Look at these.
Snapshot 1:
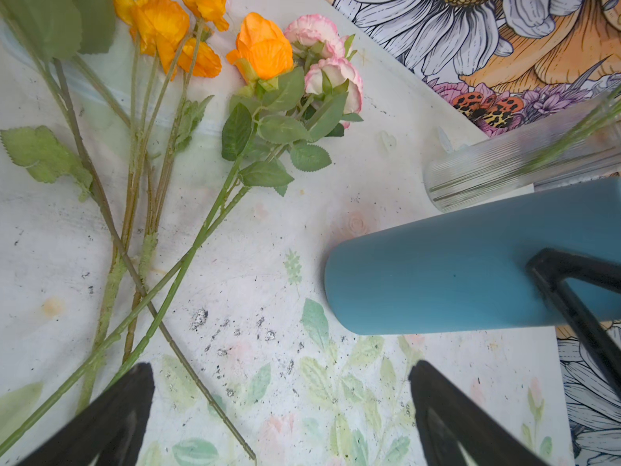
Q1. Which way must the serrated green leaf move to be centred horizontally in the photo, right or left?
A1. right

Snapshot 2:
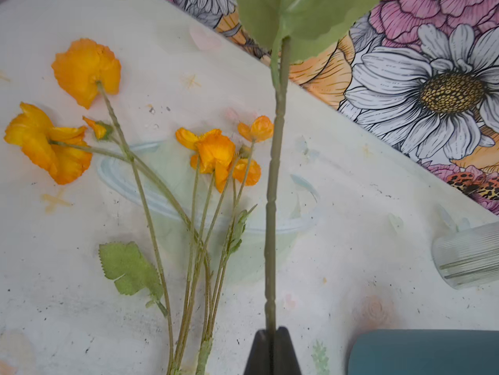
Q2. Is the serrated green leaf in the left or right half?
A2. left

